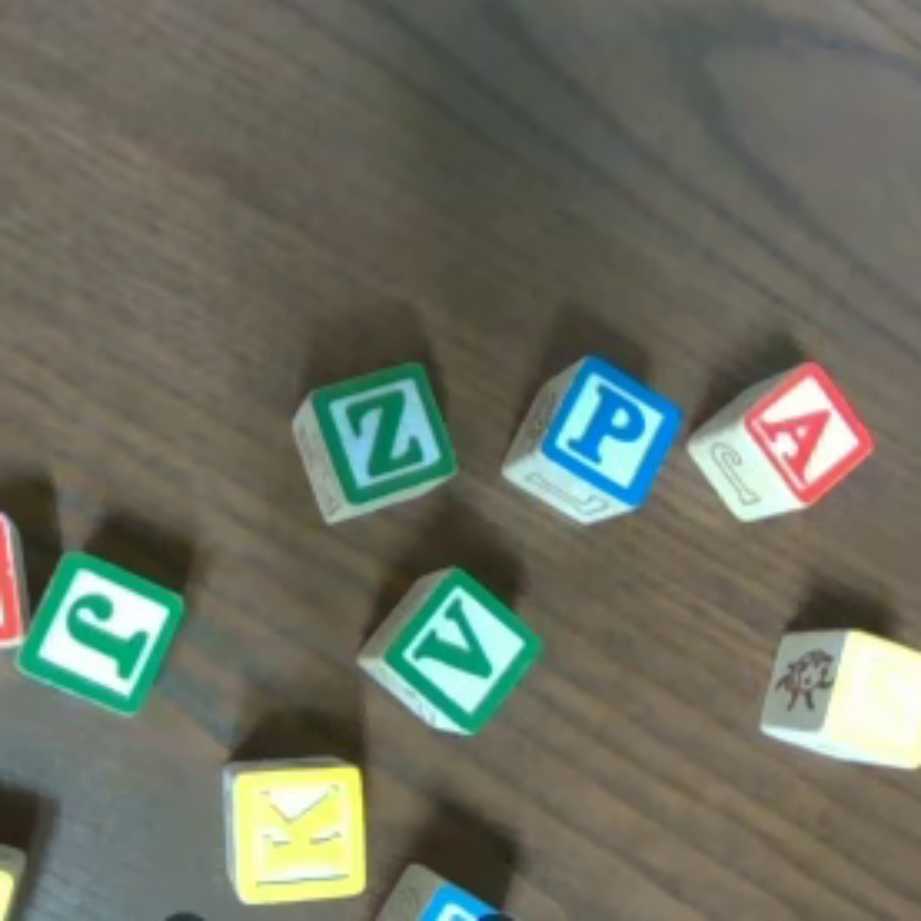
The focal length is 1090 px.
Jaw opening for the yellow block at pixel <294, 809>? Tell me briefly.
0.031 m, roughly.
